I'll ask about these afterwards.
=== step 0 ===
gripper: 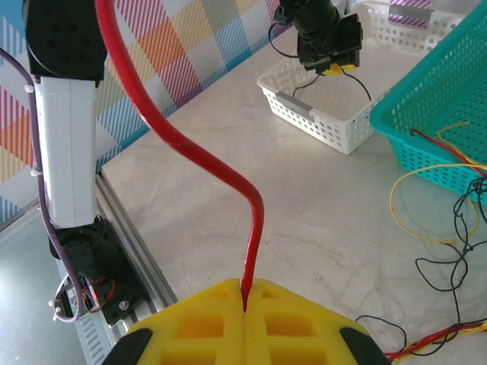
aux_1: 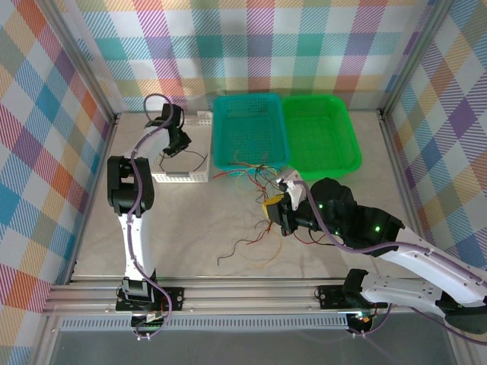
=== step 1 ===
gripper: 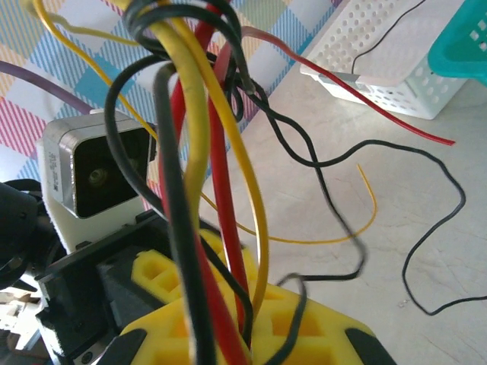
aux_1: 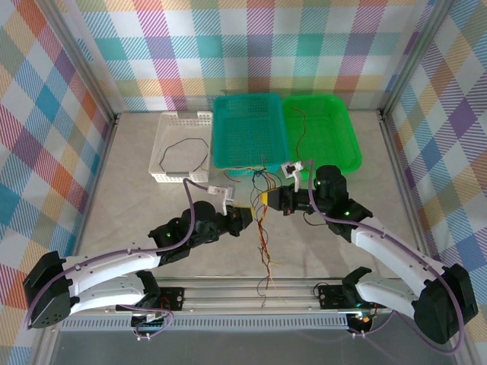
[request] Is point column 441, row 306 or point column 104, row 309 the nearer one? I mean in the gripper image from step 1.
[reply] point column 104, row 309
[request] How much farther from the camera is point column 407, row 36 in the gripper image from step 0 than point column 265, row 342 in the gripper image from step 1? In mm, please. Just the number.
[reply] 500
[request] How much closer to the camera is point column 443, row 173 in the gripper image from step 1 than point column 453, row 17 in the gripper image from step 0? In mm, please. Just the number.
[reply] 174
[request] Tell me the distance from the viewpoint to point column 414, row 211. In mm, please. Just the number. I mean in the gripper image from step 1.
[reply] 310
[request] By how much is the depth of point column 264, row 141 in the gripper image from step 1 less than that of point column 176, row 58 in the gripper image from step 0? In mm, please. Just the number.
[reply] 100
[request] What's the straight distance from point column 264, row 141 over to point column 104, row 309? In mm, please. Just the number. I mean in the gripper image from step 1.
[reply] 497
